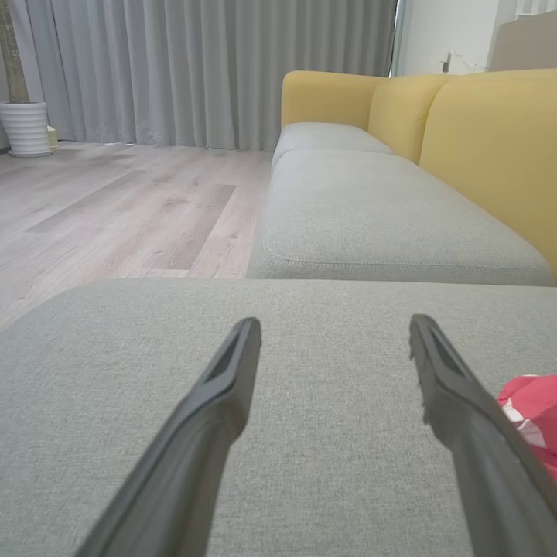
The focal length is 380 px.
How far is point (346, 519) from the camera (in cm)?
21.1
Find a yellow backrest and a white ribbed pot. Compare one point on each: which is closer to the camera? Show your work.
Yellow backrest: pixel (403, 97), depth ≈ 182.8 cm
White ribbed pot: pixel (21, 114), depth ≈ 261.4 cm
Depths: 182.8 < 261.4
Answer: yellow backrest
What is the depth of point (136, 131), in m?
3.460
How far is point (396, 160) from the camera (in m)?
1.412
